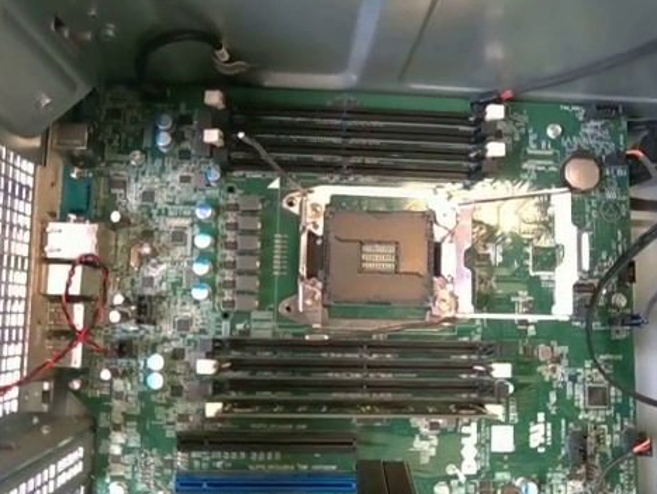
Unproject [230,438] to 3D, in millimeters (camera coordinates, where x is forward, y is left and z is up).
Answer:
(274, 49, -95)

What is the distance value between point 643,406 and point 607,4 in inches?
8.49

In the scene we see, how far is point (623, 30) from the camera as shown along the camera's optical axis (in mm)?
236

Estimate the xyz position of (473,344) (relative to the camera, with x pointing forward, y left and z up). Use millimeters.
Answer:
(290, -76, -51)

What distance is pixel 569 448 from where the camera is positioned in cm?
28.8

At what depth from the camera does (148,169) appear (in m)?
0.294

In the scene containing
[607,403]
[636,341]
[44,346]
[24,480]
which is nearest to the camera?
[24,480]

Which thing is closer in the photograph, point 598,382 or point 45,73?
point 45,73

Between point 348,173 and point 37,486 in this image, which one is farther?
point 348,173

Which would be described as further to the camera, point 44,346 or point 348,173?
point 348,173

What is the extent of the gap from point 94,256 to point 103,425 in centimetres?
8.7

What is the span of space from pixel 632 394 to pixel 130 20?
304 millimetres

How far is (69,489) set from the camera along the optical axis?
0.809ft

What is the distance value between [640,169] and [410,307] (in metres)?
0.155

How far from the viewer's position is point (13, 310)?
235 millimetres

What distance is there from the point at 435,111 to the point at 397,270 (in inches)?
3.54

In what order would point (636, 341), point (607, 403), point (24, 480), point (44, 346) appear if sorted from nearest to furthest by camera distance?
1. point (24, 480)
2. point (44, 346)
3. point (607, 403)
4. point (636, 341)

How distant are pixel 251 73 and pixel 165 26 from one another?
59 mm

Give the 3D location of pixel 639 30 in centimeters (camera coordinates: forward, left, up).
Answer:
(23.6, -13.3, 9.3)

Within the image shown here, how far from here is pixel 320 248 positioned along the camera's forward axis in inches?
11.52

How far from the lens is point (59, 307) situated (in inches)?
10.53

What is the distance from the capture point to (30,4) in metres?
0.187

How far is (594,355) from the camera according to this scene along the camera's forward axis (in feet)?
0.919
